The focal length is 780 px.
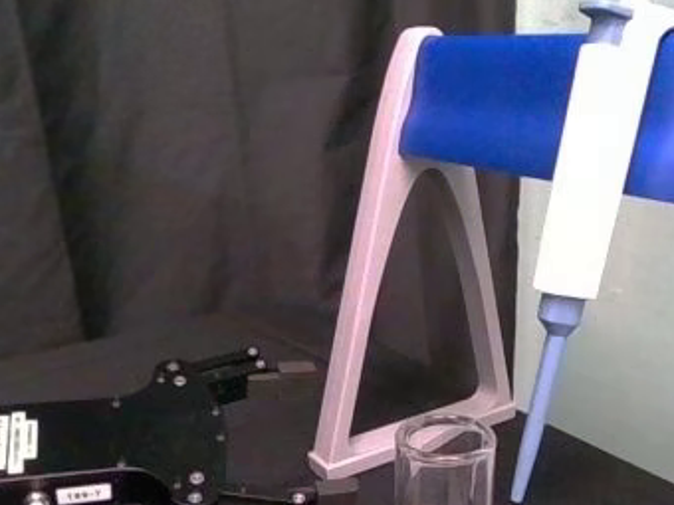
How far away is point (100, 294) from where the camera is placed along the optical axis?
755 millimetres

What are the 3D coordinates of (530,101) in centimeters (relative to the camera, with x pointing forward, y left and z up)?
(38.5, -9.4, 7.3)

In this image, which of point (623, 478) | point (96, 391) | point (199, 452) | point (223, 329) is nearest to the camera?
point (199, 452)

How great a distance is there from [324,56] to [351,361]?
383 millimetres

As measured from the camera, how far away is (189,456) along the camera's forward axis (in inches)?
12.70

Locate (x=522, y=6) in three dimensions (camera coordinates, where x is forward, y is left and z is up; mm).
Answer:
(872, -202, 266)

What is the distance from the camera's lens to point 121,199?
0.746m

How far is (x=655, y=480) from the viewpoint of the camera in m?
0.483

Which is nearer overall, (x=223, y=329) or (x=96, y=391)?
(x=96, y=391)

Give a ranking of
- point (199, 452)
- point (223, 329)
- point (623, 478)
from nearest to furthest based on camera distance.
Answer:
point (199, 452) < point (623, 478) < point (223, 329)

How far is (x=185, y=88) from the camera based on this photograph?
2.438ft

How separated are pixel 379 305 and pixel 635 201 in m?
0.299

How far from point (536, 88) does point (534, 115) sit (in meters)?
0.013

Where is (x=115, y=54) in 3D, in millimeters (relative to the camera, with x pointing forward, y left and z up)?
(714, 193, 172)

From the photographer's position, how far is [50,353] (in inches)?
28.18

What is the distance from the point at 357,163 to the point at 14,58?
32.5 cm

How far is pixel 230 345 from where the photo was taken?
721mm

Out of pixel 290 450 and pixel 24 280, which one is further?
pixel 24 280

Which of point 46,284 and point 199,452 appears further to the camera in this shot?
point 46,284

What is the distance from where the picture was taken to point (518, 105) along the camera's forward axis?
0.392 m

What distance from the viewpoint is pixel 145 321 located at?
2.567 feet

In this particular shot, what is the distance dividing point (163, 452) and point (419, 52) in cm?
27.3

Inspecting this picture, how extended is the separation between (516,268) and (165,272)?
41.4 cm
